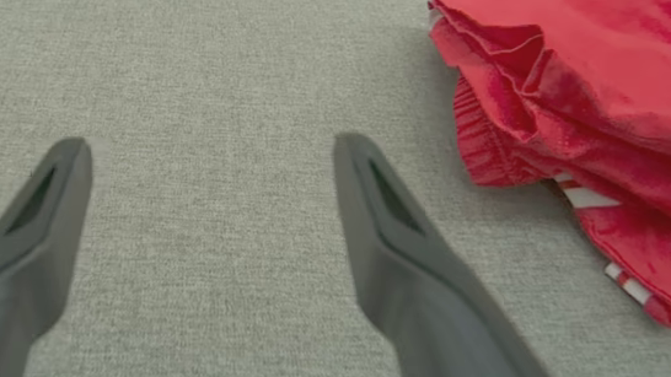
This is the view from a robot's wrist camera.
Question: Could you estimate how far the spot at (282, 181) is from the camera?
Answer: 24.9 centimetres

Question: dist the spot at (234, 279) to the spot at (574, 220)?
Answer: 14.0 centimetres

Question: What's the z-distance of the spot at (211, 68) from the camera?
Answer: 29.5 centimetres

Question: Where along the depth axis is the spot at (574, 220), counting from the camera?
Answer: 27.0 centimetres

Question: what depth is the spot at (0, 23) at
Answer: 28.9 centimetres

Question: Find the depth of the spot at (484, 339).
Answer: 7.8 centimetres

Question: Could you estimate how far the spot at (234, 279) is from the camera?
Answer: 21.4 centimetres

